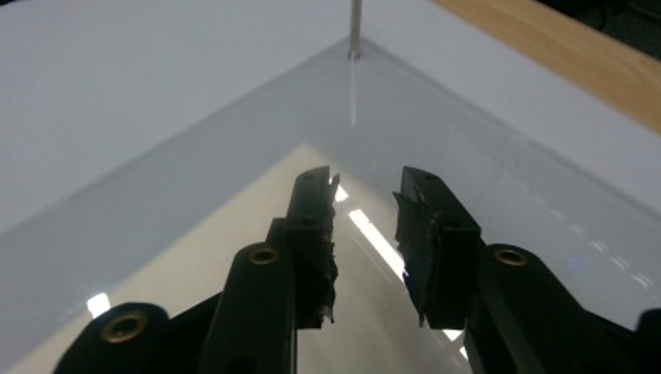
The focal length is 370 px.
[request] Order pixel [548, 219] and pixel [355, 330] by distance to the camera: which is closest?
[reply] Pixel [355, 330]
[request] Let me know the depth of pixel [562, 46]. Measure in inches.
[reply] 10.6 inches
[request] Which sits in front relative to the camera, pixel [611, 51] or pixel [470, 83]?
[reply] Pixel [470, 83]
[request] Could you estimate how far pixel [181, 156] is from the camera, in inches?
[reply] 7.6 inches
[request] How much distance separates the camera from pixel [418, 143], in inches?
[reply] 7.6 inches
